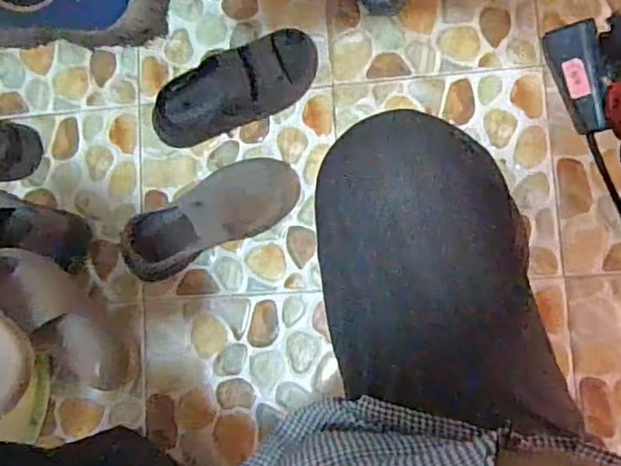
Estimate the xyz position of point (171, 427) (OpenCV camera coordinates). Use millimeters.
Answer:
(-199, 279, 894)

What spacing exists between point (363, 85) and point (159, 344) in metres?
0.485

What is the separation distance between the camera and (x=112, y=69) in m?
0.979

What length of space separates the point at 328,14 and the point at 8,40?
20.11 inches

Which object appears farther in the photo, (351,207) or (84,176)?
(84,176)

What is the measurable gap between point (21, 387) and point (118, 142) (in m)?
0.596

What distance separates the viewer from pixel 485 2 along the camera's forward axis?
2.982 ft

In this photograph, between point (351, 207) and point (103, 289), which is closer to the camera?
point (351, 207)

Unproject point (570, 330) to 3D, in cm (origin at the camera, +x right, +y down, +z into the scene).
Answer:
(35.6, 13.3, 85.3)

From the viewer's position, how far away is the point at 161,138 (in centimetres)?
94.1

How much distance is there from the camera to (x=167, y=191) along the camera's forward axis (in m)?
0.945

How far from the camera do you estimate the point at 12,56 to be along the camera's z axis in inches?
38.94

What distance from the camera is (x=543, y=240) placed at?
0.864 meters

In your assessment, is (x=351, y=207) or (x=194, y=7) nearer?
(x=351, y=207)

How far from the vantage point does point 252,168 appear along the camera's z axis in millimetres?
880

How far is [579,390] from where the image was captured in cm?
84.5

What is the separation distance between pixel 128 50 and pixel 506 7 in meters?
0.574

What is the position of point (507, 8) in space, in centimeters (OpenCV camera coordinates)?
(28.5, -32.5, 90.2)

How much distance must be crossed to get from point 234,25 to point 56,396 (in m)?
0.619

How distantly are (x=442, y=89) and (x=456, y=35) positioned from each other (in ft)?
0.277

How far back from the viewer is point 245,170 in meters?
0.879
